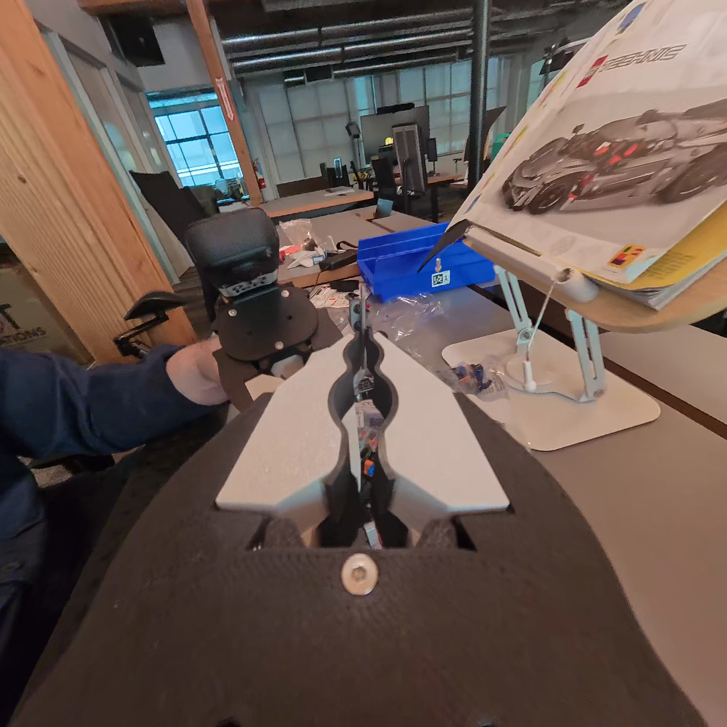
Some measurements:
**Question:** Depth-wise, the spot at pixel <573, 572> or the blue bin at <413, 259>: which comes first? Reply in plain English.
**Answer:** Should be the spot at pixel <573, 572>.

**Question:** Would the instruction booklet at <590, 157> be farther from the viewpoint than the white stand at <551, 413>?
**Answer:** Nope

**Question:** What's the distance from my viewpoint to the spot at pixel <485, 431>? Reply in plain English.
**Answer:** Approximately 0.082 meters.

